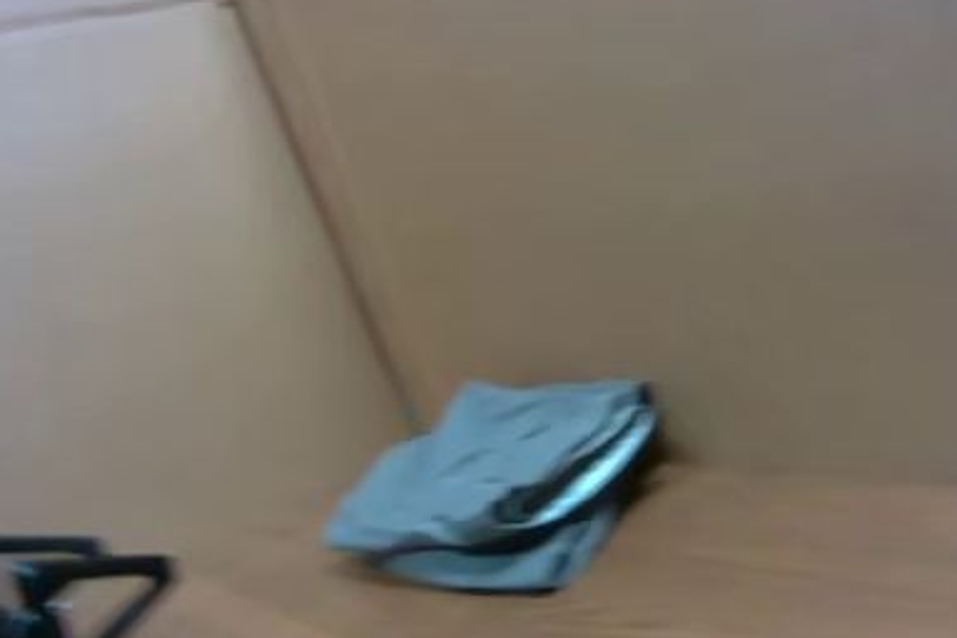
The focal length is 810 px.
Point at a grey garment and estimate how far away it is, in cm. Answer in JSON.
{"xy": [524, 452], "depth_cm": 73.8}
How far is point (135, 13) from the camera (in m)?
0.950
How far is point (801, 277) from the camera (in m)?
0.658
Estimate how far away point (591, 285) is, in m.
0.824
